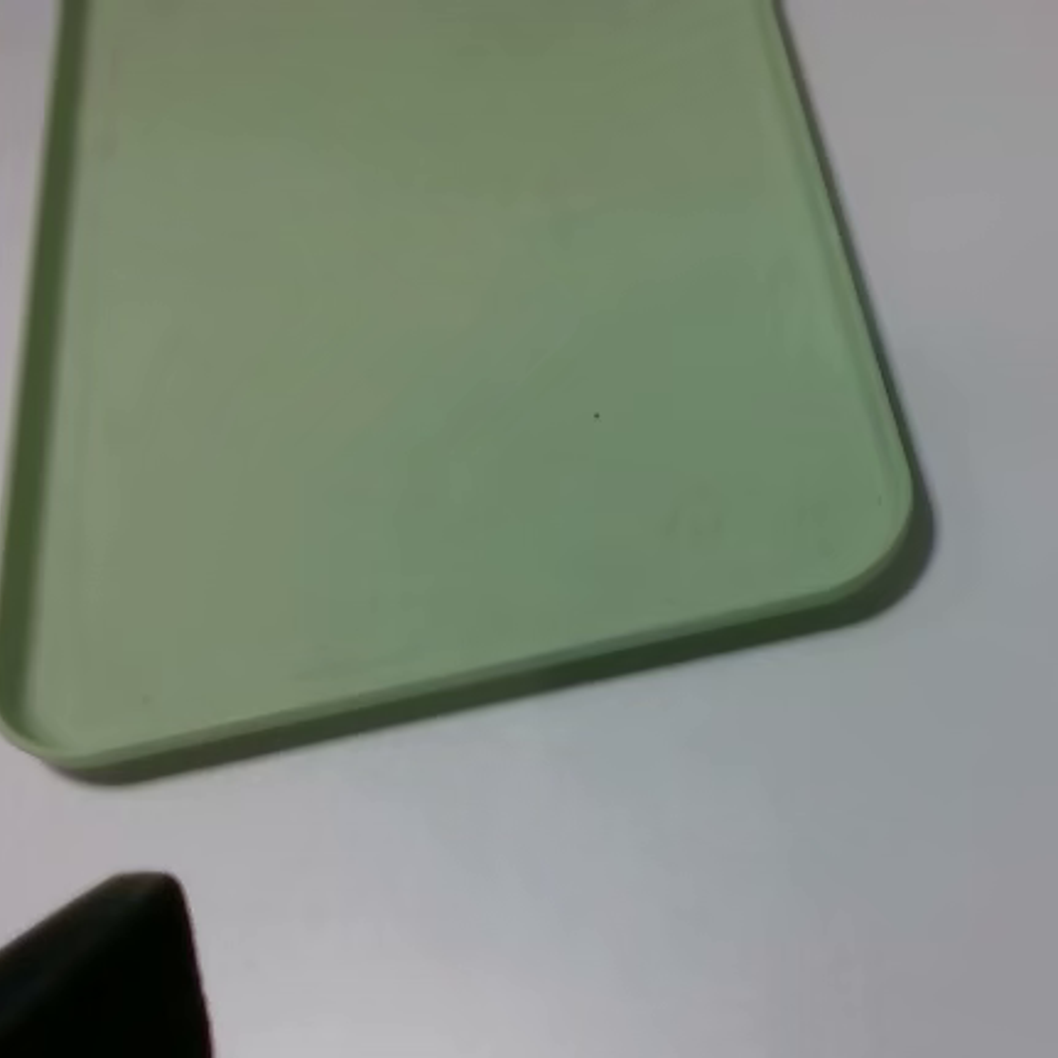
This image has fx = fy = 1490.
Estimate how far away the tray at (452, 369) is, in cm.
45.8
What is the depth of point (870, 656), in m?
0.398
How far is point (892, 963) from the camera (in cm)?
35.5
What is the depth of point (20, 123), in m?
0.533
